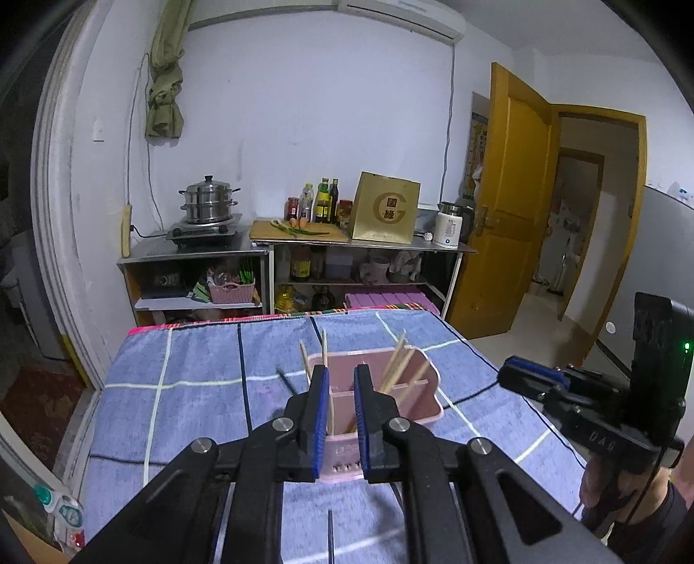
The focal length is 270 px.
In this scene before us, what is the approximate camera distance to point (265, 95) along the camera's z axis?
110.4 centimetres

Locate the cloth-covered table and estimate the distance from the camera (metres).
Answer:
(186,369), 0.413 metres

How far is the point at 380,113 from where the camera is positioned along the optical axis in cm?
129.9

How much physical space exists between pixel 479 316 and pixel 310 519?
1.828 m

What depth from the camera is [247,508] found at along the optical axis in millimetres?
43

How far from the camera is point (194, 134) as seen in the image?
1.105 meters

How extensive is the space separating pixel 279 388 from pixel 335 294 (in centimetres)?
129.5

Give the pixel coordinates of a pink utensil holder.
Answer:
(392, 393)

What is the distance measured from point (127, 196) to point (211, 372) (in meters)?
1.067

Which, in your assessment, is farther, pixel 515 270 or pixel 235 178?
pixel 515 270

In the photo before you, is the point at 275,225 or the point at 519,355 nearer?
the point at 275,225

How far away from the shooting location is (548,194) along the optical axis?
1.438m

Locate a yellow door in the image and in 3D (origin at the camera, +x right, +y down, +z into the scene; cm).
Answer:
(512, 195), at (107.2, -68.8, 135.3)

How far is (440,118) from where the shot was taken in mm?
1365

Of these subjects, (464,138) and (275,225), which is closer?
(275,225)

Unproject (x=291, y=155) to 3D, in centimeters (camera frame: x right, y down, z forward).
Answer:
(-29.7, -83.8, 132.7)

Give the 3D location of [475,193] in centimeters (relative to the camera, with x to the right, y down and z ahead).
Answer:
(86.3, -72.3, 149.5)

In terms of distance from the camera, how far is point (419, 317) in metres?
0.668

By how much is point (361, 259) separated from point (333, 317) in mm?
1102

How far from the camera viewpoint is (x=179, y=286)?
1.141 m
